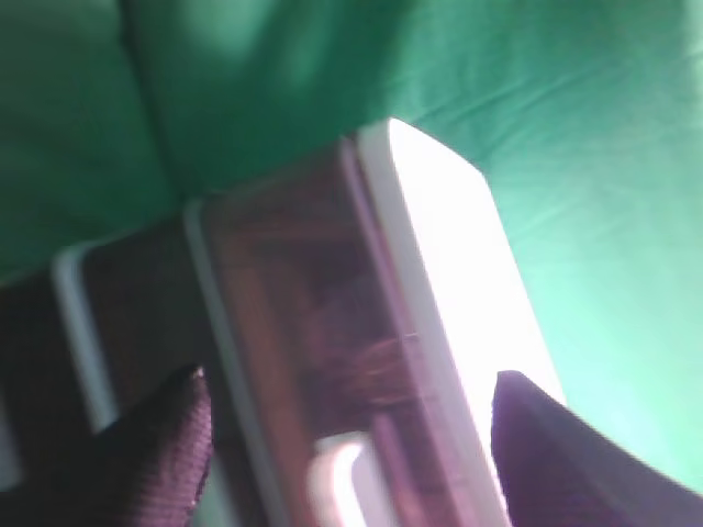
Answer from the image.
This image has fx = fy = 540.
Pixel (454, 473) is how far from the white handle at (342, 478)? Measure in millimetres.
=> 40 mm.
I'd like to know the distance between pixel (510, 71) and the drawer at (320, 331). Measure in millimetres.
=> 242 mm.
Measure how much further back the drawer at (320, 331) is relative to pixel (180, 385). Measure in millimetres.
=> 110 mm.
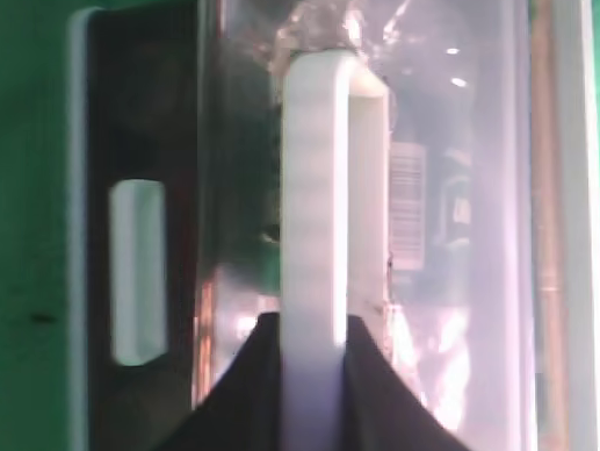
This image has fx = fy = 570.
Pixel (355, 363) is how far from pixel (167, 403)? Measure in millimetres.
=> 260 mm.
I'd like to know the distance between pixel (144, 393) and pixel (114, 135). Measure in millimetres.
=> 150 mm.
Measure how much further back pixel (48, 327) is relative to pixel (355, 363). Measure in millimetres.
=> 240 mm.
